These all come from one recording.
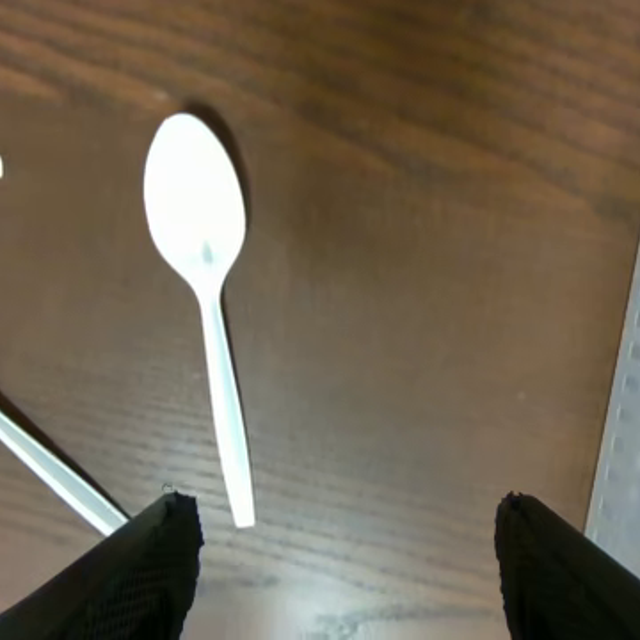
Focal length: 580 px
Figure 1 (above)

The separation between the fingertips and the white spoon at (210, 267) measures 15.6 centimetres.
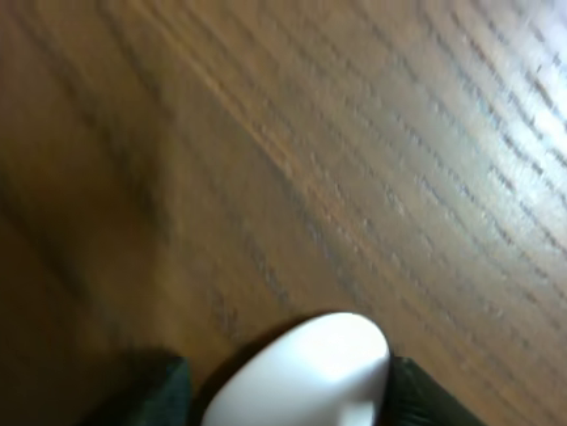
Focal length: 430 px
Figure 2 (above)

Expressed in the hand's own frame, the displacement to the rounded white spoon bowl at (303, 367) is 0.4 centimetres right, 0.6 centimetres up and 0.0 centimetres forward.
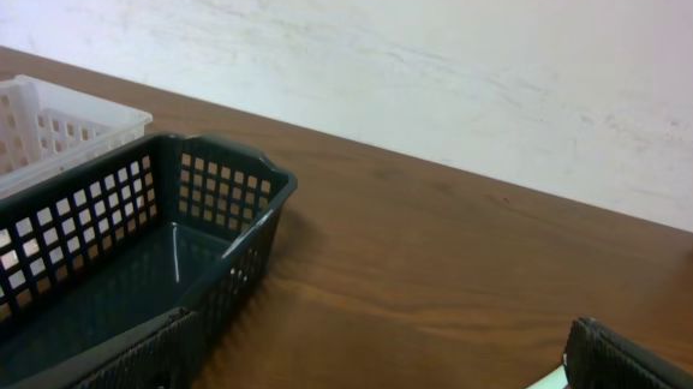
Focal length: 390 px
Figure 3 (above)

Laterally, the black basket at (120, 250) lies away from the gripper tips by 20.6 centimetres left.
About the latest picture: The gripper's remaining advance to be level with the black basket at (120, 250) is 18.8 centimetres.
